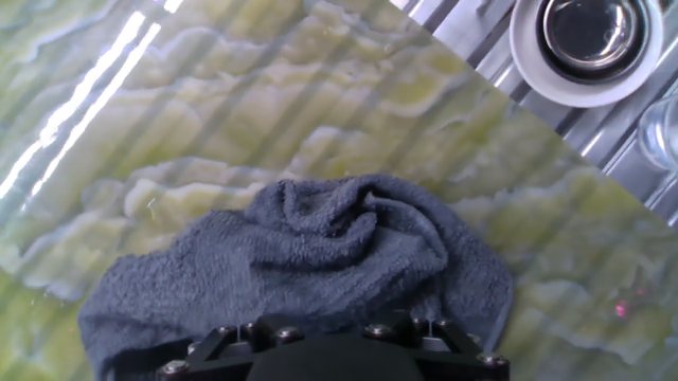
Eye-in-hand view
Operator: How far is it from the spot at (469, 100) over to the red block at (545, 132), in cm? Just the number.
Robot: Not in view.
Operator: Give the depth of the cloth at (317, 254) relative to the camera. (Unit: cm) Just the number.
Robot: 26.5
